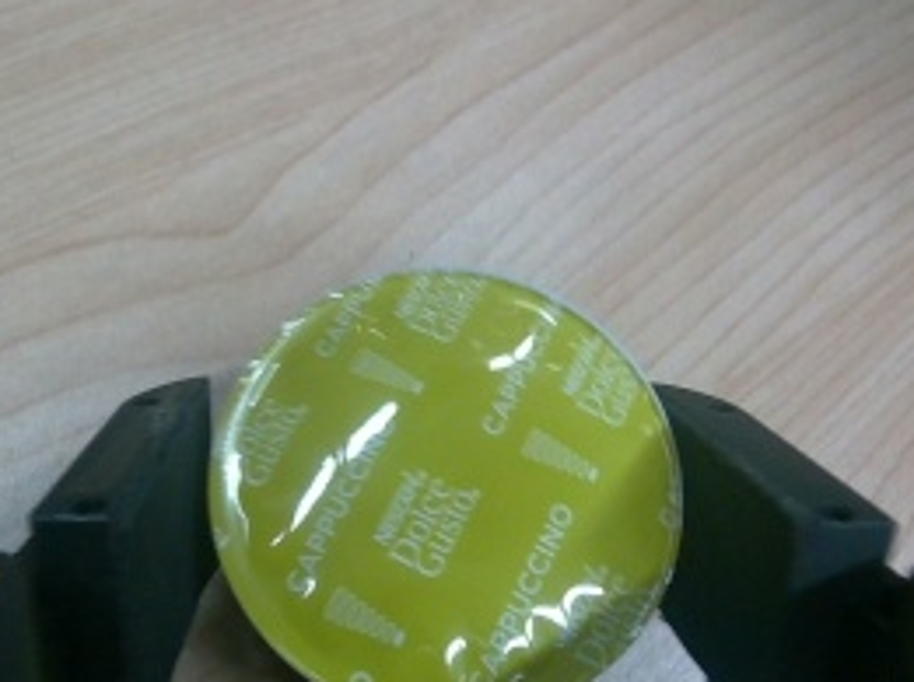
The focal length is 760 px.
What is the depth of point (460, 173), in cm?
14.7
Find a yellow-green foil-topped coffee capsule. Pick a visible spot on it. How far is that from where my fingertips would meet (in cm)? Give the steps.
Where the fingertips would meet: pixel (418, 463), depth ≈ 11.4 cm
Yellow-green foil-topped coffee capsule: pixel (442, 477), depth ≈ 7.4 cm
Ahead = object depth − fingertip depth = 7.4 − 11.4 = -4.0 cm
Right of the fingertips ≈ -0.1 cm
Down from the fingertips ≈ -0.1 cm
Total distance = √(ahead² + right² + down²) = √((-4.0)² + (-0.1)² + (-0.1)²) = 4.0 cm
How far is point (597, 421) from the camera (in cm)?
7.7
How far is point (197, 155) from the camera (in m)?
0.14
